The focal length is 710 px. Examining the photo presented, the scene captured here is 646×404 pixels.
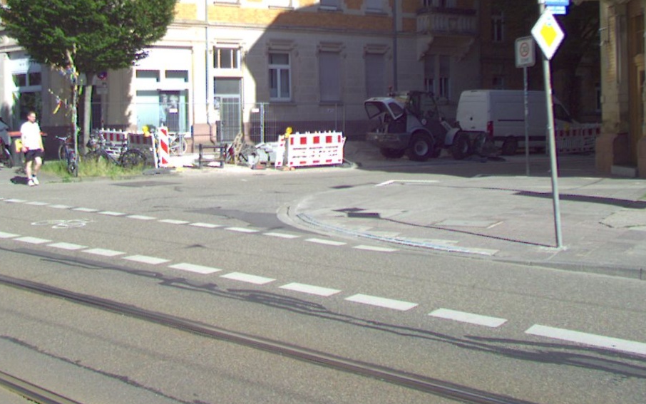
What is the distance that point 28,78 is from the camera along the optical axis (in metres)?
26.6

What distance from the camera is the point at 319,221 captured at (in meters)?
10.7

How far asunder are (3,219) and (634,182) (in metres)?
11.2

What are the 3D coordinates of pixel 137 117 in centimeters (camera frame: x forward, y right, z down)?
(2392, -642, -281)

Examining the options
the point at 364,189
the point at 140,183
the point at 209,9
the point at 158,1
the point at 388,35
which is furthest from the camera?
the point at 388,35

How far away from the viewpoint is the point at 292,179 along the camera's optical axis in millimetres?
17921

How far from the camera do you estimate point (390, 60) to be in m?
33.2

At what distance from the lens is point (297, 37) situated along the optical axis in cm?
3013

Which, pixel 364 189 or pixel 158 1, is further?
pixel 158 1

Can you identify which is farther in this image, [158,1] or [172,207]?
[158,1]

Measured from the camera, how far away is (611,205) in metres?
11.4

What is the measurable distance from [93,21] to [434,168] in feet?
36.7

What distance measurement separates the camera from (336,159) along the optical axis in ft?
75.8

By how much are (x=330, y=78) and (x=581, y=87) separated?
659 inches

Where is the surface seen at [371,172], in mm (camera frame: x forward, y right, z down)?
(20586, 1316, -823)

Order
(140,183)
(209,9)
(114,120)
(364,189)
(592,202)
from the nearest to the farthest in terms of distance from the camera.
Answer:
1. (592,202)
2. (364,189)
3. (140,183)
4. (114,120)
5. (209,9)

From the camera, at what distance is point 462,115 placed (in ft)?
99.8

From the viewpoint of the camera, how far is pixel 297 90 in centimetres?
3038

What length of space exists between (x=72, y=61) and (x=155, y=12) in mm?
2748

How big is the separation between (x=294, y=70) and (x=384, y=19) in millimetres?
5552

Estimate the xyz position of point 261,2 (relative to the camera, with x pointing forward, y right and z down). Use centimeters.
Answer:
(2897, -253, -805)

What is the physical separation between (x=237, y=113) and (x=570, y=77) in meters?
15.8

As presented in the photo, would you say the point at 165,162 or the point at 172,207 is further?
the point at 165,162
